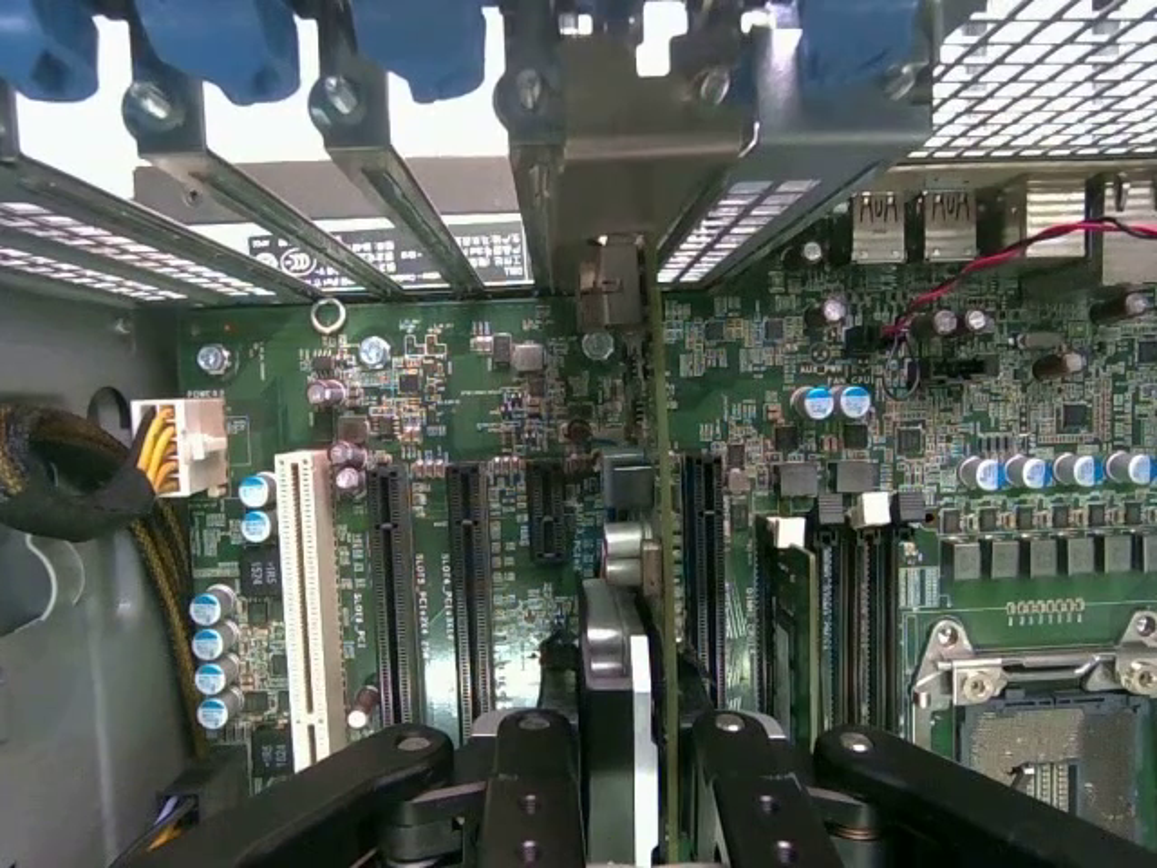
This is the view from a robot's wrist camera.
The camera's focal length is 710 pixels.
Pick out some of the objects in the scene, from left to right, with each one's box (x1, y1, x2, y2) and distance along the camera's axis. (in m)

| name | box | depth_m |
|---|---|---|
| black cable bundle | [0, 403, 206, 756] | 0.136 |
| white power connector | [130, 398, 228, 497] | 0.171 |
| blue plastic clip | [136, 0, 300, 105] | 0.067 |
| green computer motherboard | [181, 266, 1157, 846] | 0.174 |
| white expansion slot | [275, 450, 347, 772] | 0.176 |
| metal slot bracket | [309, 4, 483, 293] | 0.077 |
| blue plastic clip | [349, 0, 486, 103] | 0.069 |
| black expansion slot | [367, 465, 425, 725] | 0.188 |
| black expansion slot | [447, 463, 495, 743] | 0.187 |
| black expansion slot | [526, 459, 569, 564] | 0.186 |
| black expansion slot | [682, 454, 727, 707] | 0.181 |
| black memory slot | [750, 521, 779, 716] | 0.190 |
| blue plastic clip | [799, 0, 918, 89] | 0.069 |
| black memory slot | [814, 530, 850, 729] | 0.179 |
| black memory slot | [833, 533, 868, 725] | 0.189 |

